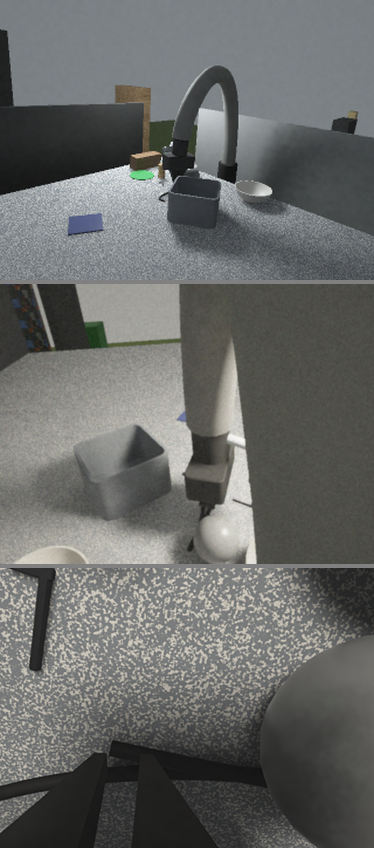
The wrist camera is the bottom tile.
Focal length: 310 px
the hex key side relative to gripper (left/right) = left
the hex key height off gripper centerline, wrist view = 5 centimeters up
